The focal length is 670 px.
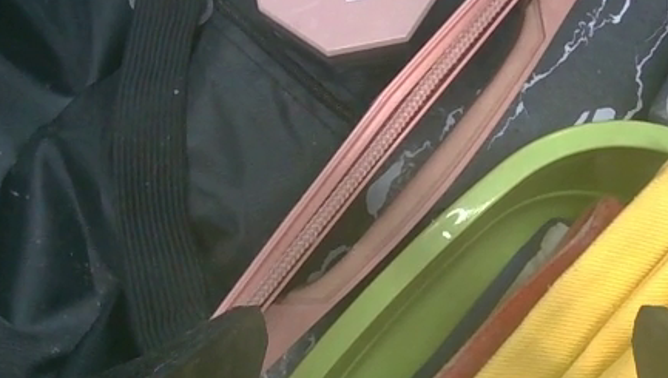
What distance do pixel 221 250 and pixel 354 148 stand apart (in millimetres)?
90

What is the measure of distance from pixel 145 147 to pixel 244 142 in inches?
1.30

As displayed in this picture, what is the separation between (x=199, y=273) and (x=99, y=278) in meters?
0.06

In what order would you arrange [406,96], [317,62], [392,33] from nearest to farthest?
[406,96] → [392,33] → [317,62]

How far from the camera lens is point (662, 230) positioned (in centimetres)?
17.8

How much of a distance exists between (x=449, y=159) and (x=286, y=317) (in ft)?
0.22

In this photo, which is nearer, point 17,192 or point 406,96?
point 406,96

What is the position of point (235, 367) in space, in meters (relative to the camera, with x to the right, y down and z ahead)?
(-0.019, 0.035, 0.134)

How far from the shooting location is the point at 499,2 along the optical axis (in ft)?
0.57

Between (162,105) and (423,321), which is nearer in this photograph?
(162,105)

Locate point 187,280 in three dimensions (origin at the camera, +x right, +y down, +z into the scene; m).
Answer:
(-0.046, 0.030, 0.226)

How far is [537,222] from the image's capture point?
0.866 feet

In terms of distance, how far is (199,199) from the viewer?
24.7 cm

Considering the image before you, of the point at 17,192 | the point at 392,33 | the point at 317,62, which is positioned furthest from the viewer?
the point at 17,192

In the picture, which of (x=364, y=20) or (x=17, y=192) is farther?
(x=17, y=192)

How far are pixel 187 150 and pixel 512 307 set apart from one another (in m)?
0.13

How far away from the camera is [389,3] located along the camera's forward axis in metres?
0.22

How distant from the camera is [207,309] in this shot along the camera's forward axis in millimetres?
219

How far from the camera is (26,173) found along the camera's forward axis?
0.27m

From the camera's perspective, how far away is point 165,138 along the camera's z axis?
0.813ft

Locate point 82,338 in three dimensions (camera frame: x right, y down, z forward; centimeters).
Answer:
(-9.4, 5.8, 27.2)

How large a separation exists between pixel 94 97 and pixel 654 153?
197 mm

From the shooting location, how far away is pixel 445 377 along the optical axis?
0.742 ft
